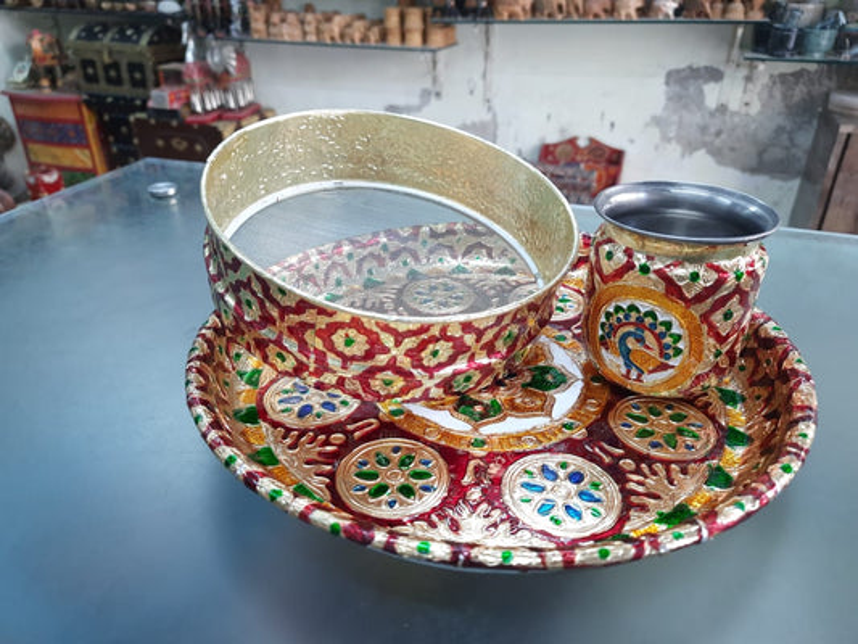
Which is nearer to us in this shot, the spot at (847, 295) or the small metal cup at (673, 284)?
The small metal cup at (673, 284).

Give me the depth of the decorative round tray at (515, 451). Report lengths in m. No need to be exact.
0.43 metres.

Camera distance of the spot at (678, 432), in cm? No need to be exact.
44 centimetres.

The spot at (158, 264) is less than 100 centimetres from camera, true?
Yep.

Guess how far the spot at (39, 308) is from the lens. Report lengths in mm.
578 millimetres.

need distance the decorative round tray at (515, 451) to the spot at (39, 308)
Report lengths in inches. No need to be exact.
13 inches.

